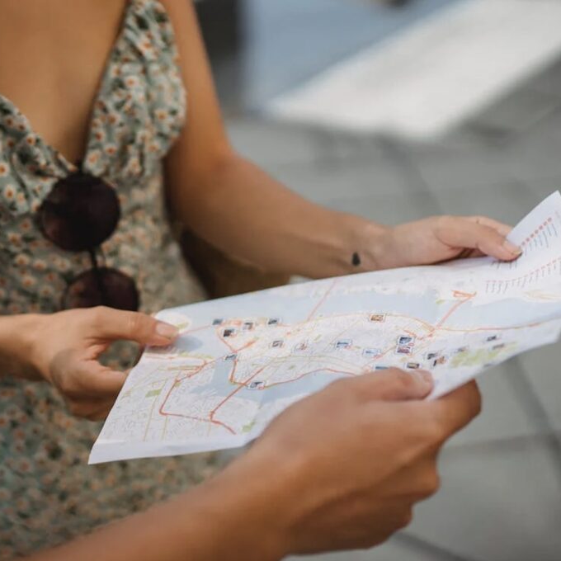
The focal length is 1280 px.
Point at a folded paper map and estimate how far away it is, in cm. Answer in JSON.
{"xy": [341, 338], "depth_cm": 87.4}
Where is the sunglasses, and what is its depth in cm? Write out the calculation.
Pixel: (85, 231)
Opposite edges: (68, 176), (107, 305)
Size in pixels = sqrt((107 - 68)^2 + (305 - 176)^2) = 135 px
Physical size ≈ 10.5 cm
Distance from the camera = focal length * physical size / size in pixels = 1280 * 10.5 / 135 = 99.6 cm
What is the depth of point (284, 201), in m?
1.08
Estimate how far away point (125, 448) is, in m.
0.81
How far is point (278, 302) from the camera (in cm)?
94.5
